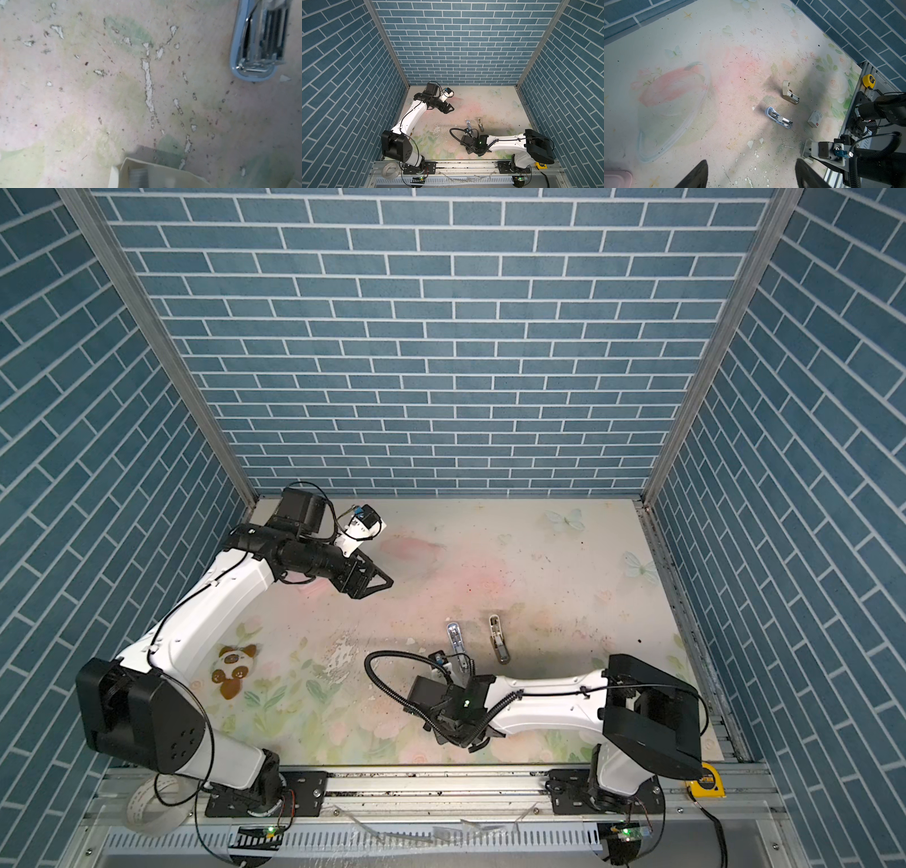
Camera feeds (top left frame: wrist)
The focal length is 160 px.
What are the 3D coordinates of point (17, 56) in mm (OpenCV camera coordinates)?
(-91, -23, 108)

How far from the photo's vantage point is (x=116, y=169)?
0.335ft

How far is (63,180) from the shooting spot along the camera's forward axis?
0.356ft

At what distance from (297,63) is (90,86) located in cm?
13.4

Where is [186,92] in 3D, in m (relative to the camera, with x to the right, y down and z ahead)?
(0.023, -0.001, 0.108)

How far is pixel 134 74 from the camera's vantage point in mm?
108

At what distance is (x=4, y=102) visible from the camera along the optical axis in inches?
4.27

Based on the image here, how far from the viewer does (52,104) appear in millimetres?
108

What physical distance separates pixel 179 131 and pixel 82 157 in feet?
0.226

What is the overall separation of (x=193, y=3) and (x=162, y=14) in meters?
0.021

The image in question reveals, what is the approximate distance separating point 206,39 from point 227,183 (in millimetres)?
91

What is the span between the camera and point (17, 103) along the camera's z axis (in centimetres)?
10.8

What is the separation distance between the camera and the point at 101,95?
10.8 centimetres

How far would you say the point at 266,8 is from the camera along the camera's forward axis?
0.094 meters

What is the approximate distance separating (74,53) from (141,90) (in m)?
0.050

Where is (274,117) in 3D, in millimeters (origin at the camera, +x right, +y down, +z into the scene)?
(81, 15, 108)

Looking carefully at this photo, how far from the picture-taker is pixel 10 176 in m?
0.109

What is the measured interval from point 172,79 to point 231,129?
5.0 cm
